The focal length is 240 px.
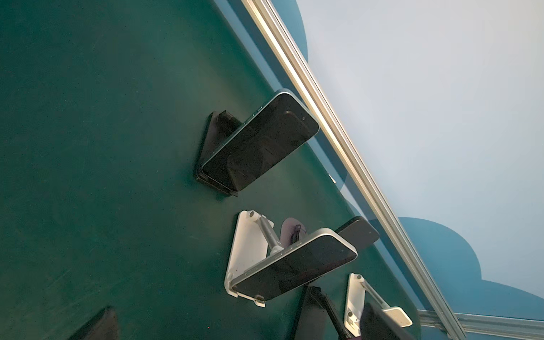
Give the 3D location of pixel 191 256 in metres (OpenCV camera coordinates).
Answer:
(-0.101, 0.101, 0.284)

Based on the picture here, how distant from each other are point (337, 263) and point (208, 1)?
1.490 feet

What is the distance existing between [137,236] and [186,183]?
8.6 centimetres

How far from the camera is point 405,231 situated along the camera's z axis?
641 mm

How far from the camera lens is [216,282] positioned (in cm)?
30.1

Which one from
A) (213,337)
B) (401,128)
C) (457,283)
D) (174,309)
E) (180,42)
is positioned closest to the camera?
(174,309)

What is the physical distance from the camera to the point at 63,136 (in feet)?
0.70

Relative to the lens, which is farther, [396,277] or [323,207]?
[396,277]

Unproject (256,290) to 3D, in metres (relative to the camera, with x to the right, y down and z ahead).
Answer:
(-0.022, 0.145, 0.304)

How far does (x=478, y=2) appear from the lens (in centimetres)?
36.9

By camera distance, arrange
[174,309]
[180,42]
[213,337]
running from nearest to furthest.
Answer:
[174,309] < [213,337] < [180,42]

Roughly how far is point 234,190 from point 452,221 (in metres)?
0.51

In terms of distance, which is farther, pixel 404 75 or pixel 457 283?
pixel 457 283

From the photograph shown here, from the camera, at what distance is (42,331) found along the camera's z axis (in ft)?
0.56

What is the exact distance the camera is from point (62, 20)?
0.792 feet

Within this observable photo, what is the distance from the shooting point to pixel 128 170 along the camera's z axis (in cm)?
25.3

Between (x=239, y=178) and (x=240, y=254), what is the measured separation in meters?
0.10

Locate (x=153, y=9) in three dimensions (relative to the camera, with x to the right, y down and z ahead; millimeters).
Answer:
(-176, -220, 338)

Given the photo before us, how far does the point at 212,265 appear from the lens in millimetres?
303

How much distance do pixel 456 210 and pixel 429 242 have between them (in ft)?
0.36

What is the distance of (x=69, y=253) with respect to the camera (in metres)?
0.20

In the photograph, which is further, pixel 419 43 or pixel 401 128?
pixel 401 128

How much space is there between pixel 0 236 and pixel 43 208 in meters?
0.03
